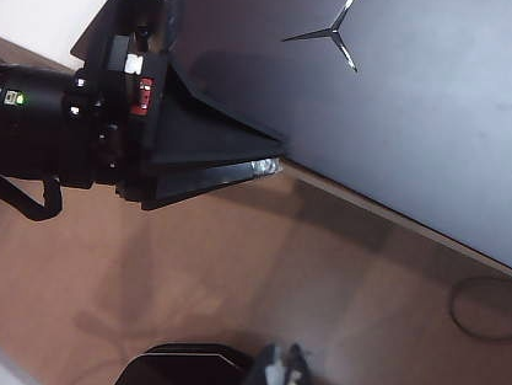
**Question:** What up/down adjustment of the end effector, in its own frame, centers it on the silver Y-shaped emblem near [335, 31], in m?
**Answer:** 0.066 metres down.

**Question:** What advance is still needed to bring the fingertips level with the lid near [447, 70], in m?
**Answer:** 0.273 metres.

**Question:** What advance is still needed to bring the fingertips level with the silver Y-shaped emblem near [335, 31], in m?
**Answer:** 0.311 metres.

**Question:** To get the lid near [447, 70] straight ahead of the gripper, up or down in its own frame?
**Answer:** Down.

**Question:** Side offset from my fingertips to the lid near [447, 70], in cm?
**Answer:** 8.0 centimetres to the right.

